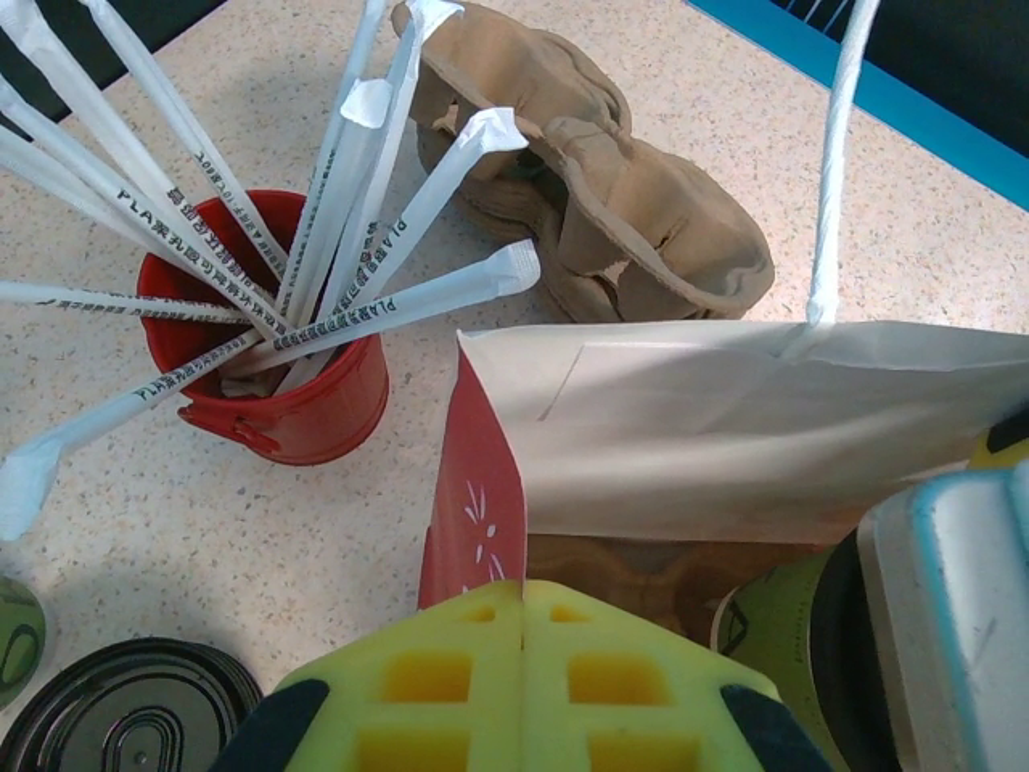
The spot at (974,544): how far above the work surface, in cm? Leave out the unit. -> 28.4
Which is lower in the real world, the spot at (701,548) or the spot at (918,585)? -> spot at (701,548)
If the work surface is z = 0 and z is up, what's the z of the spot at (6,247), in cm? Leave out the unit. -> 0.0
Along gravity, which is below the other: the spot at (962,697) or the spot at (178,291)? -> spot at (178,291)
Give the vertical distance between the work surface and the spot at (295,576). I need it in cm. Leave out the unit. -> 0.0
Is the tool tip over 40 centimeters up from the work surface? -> no
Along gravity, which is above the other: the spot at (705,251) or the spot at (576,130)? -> spot at (576,130)
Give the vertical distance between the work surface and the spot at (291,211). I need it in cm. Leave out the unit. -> 10.7
